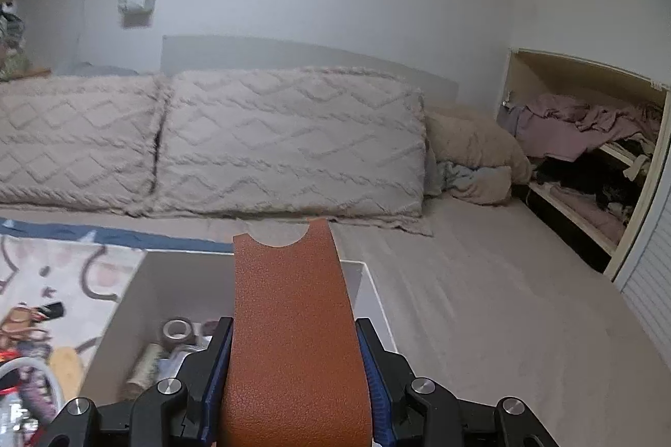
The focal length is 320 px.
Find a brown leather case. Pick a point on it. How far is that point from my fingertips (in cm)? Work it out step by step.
Where the fingertips would meet: pixel (298, 333), depth ≈ 12.9 cm
Brown leather case: pixel (295, 354), depth ≈ 9.6 cm
Forward = object depth - fingertip depth = 9.6 - 12.9 = -3.3 cm
Right of the fingertips ≈ -0.1 cm
Down from the fingertips ≈ -0.2 cm
Distance = √(forward² + right² + down²) = √((-3.3)² + (-0.1)² + (-0.2)²) = 3.3 cm
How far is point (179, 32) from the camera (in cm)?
90.8
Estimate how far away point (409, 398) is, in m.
0.07
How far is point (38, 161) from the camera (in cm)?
57.2
